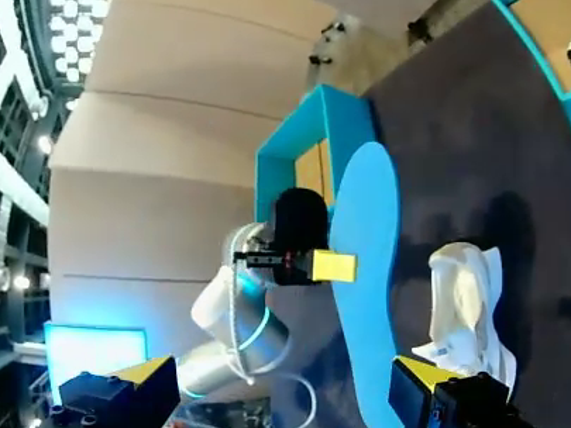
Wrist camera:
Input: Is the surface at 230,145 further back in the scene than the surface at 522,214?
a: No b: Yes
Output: b
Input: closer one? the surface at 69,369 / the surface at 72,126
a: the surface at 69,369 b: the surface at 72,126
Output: a
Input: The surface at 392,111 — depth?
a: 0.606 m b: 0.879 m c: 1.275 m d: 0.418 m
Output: a
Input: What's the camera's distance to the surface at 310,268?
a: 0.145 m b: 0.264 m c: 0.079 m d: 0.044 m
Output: b
